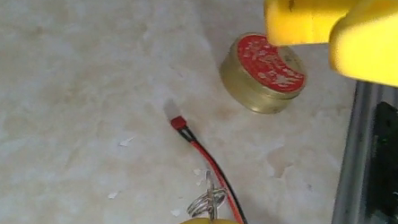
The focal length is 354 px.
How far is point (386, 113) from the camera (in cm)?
48.9
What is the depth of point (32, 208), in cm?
25.9
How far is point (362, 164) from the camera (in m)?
0.422
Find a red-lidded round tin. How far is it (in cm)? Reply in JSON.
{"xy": [265, 70], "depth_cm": 40.3}
